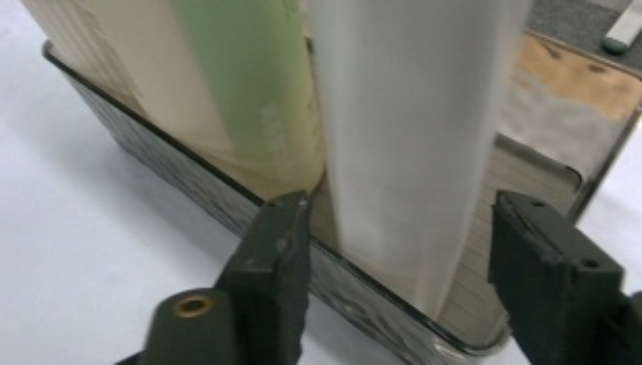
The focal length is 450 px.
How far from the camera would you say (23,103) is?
0.343 m

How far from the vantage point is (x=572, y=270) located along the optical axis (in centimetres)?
6.8

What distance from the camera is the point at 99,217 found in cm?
27.7

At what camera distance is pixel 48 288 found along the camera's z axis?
0.836ft

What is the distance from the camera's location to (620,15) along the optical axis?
1.248 metres

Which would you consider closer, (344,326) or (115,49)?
(115,49)

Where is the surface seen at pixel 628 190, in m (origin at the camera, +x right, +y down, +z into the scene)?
(0.175, 0.005, 0.242)

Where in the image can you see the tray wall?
(234, 209)

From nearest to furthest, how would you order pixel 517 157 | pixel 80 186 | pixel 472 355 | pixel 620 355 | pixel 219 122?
pixel 620 355 < pixel 472 355 < pixel 219 122 < pixel 517 157 < pixel 80 186

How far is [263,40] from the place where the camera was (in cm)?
16.5

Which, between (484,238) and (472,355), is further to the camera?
(484,238)

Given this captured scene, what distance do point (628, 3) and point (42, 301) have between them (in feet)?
5.201

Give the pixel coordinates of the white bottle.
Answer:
(411, 115)

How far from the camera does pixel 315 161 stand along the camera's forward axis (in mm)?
251

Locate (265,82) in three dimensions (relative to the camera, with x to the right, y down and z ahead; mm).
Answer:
(-21, -39, 181)

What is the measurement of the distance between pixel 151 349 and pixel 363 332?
0.548 ft

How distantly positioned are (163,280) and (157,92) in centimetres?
11.1

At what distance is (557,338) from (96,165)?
29.5 cm

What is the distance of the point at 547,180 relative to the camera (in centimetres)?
25.2
